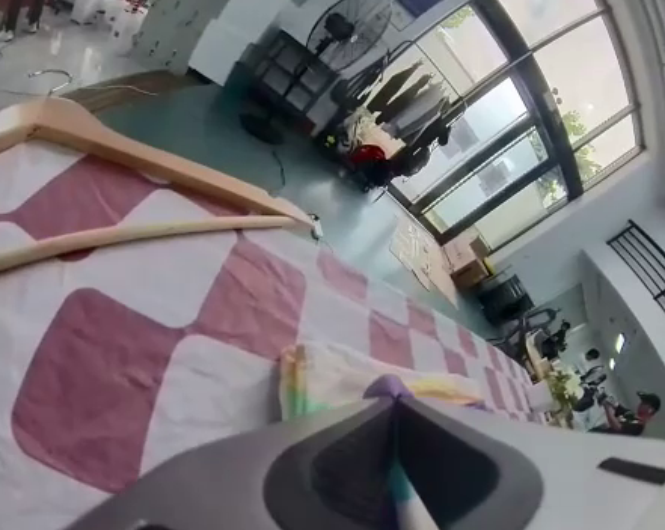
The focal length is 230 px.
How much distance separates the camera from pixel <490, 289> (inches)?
Around 135.8 in.
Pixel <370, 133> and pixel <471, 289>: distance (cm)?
296.7 cm or so.
